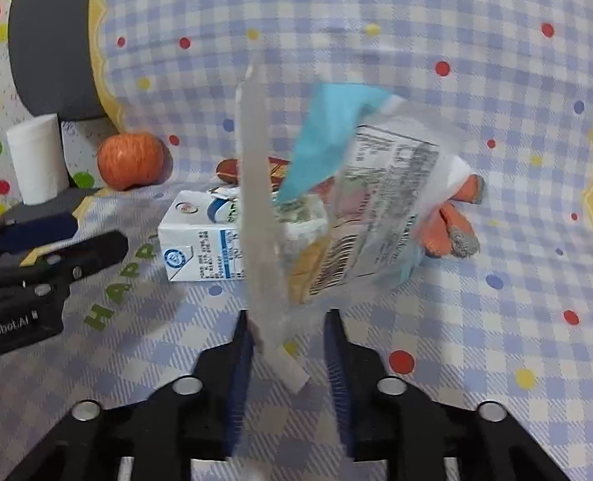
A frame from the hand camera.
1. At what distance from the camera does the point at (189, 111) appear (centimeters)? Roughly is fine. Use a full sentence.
The depth of the point at (189, 111) is 34 cm.
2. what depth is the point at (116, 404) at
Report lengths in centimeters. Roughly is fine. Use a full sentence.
The range from the camera to the point at (116, 404) is 16 cm.
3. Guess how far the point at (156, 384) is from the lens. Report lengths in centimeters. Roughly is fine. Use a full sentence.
The point at (156, 384) has a depth from the camera of 16 cm.
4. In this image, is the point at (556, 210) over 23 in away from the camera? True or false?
False.
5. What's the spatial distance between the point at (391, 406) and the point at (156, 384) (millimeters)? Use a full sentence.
A straight line from the point at (391, 406) to the point at (156, 384) would be 142 mm long.
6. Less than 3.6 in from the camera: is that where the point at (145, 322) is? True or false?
False.
